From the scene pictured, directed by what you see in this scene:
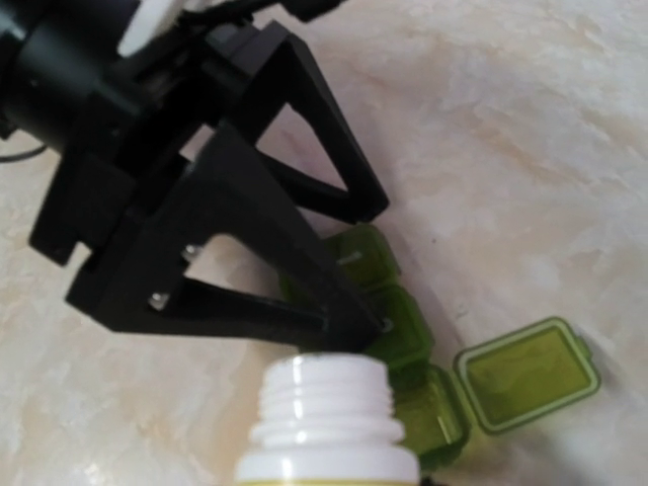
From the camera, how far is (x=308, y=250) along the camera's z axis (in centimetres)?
13.0

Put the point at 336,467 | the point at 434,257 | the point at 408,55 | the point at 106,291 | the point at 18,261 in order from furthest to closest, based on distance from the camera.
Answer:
the point at 408,55 > the point at 18,261 > the point at 434,257 > the point at 106,291 > the point at 336,467

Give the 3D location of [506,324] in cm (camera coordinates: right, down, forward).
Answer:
(6.8, 2.9, 18.1)

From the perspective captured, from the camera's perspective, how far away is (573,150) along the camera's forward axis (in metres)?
0.23

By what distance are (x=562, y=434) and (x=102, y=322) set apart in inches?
5.69

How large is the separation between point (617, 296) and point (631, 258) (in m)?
0.02

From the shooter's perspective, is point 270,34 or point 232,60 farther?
point 270,34

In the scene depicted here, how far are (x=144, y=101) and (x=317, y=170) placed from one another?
147mm

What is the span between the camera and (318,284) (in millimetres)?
137

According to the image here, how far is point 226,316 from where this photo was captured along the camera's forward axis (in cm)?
14.6

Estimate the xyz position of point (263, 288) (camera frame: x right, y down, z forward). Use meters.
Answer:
(-0.023, 0.018, 0.213)

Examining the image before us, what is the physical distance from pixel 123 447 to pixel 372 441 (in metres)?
0.13

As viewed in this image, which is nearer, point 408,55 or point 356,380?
point 356,380

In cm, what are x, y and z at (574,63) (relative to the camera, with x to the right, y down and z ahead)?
(14.8, -10.4, 27.1)

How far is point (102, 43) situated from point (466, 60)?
0.22 m

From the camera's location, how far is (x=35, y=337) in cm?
21.9

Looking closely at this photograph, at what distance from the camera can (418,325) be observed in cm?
16.1

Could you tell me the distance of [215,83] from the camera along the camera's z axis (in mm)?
144

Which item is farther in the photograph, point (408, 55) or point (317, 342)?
point (408, 55)

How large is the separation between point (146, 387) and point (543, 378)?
0.14 metres

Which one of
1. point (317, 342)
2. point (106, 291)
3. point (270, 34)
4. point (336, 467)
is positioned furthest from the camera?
point (270, 34)

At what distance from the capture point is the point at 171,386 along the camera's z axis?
0.19 m

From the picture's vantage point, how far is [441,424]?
0.15 metres
